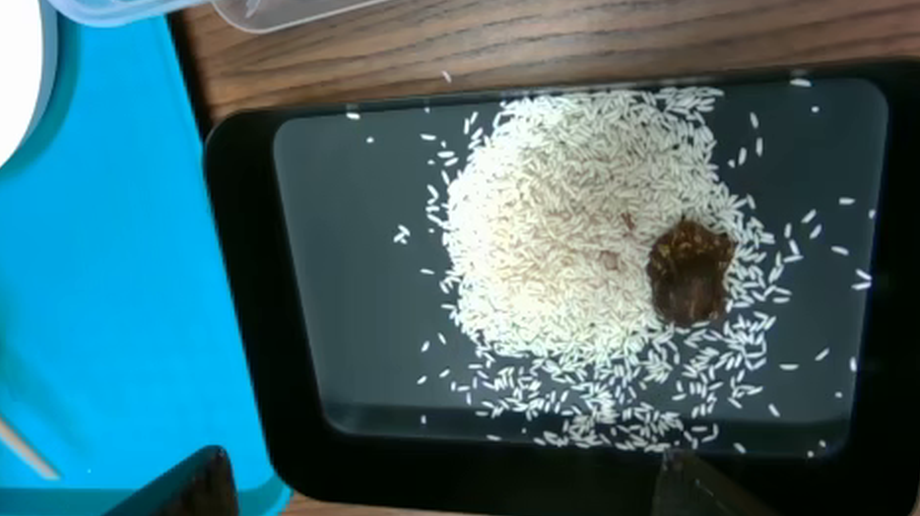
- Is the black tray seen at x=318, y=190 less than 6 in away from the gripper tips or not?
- nope
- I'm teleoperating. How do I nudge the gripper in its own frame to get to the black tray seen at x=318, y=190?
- 2.3 in to the left, 1.0 in down, 8.0 in forward
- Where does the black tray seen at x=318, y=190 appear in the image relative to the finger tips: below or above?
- above
